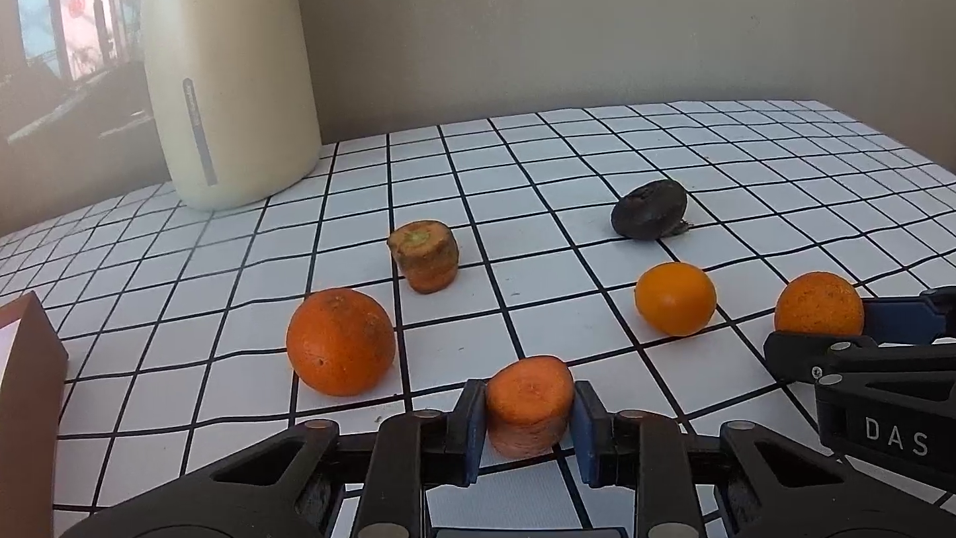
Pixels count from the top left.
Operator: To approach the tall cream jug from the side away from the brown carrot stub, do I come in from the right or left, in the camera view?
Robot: left
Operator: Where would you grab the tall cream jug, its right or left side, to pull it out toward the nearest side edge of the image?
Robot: left
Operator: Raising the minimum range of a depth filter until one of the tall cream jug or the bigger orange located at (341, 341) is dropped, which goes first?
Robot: the bigger orange
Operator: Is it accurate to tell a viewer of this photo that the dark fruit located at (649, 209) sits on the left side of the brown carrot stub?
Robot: no
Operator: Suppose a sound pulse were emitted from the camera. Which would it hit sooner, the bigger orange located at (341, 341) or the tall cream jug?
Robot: the bigger orange
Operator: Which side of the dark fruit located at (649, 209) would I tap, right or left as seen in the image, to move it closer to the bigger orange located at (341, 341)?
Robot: right
